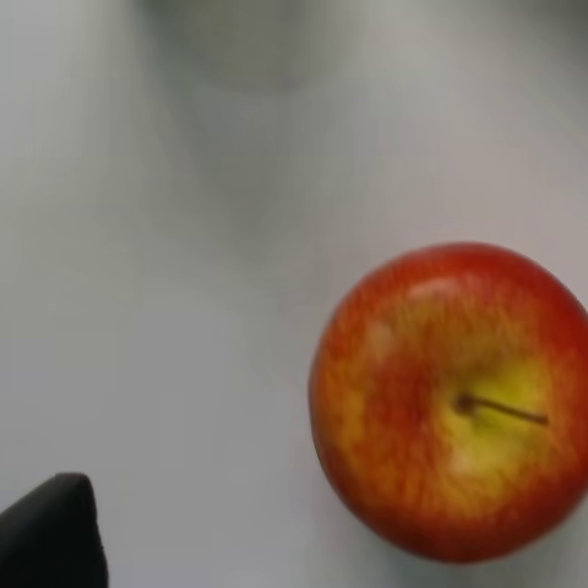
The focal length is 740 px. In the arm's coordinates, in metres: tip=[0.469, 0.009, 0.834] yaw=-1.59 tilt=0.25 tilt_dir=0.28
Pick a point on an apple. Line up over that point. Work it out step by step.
Apple: pixel (463, 399)
Spot straight below the gripper: (402, 398)
Offset right in the picture ≈ 0.014 m
Offset up in the picture ≈ -0.001 m
Picture right, in the arm's axes = (cos(yaw), sin(yaw)) = (cos(-1.59), sin(-1.59)) = (-0.019, -1.000)
Picture up, in the arm's axes = (-sin(yaw), cos(yaw)) = (1.000, -0.019)
Move = offset right · picture right + offset up · picture up = 0.014 · (-0.019, -1.000) + (-0.001) · (1.000, -0.019) = (-0.001, -0.014) m
Target = tip + move = (0.469, 0.009) + (-0.001, -0.014) = (0.468, -0.005) m
Distance to move = √((-0.001)² + (-0.014)²) = 0.014 m
Already lined up (within 0.02 m)? 0.014 < 0.02, so yes
